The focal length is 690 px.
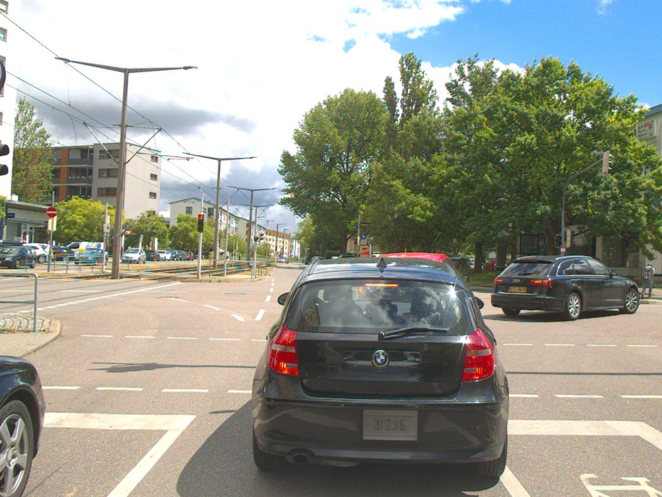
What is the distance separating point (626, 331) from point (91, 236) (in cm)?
6546

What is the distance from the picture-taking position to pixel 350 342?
13.5 ft

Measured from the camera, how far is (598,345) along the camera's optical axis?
11.3 m

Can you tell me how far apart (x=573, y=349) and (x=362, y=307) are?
6189 mm

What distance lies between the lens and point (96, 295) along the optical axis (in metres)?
21.9

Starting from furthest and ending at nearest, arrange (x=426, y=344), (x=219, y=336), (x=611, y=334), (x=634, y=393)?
(x=611, y=334) → (x=219, y=336) → (x=634, y=393) → (x=426, y=344)

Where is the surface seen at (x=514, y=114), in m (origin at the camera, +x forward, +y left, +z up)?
(36.85, -9.83, 6.83)

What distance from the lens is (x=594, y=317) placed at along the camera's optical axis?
54.6ft

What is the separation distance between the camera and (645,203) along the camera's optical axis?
3591 centimetres

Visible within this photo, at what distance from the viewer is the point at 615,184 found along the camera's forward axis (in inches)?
1378

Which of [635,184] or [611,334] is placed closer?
[611,334]

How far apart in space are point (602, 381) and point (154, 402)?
5.09m

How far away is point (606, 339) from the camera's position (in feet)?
39.6

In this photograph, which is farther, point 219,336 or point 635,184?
point 635,184

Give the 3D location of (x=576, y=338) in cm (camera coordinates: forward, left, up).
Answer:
(1219, -435, -151)

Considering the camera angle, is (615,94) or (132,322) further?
(615,94)

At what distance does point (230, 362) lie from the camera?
927cm

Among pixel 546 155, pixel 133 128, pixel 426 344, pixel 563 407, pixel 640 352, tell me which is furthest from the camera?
pixel 546 155

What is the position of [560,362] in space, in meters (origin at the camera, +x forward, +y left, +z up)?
(9.49, -3.16, -1.50)

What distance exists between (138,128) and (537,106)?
73.1ft

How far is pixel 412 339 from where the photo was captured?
4026 mm

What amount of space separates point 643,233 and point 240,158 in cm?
3643

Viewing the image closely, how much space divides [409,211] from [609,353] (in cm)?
3523
